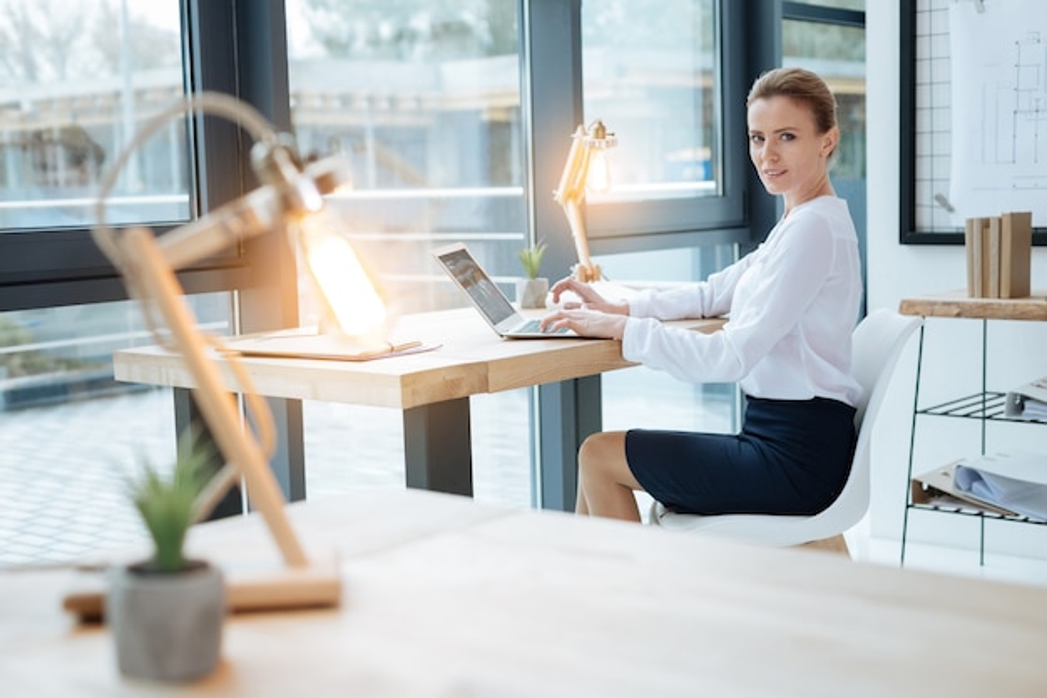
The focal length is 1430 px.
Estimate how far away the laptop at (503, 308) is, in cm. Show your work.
Opposite edges: (437, 250), (548, 338)
Physical size ≈ 31.2 cm
Size in pixels = √((548 − 437)² + (338 − 250)²) = 142 px
Depth = focal length × physical size / size in pixels = 1430 × 31.2 / 142 = 314.2 cm
